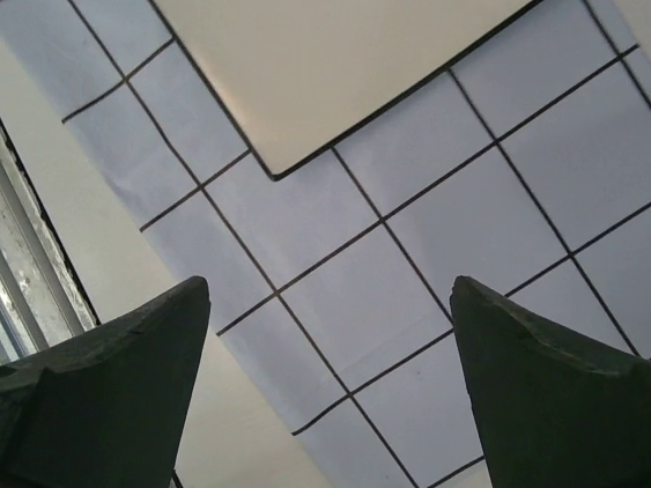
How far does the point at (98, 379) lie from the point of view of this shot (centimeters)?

The depth is 8.0 cm.

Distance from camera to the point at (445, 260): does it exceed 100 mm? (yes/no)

yes

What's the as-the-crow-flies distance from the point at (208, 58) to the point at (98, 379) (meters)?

It comes to 0.241 m.

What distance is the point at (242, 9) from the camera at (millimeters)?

About 269 mm from the camera.

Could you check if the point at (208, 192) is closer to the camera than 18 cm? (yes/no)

no

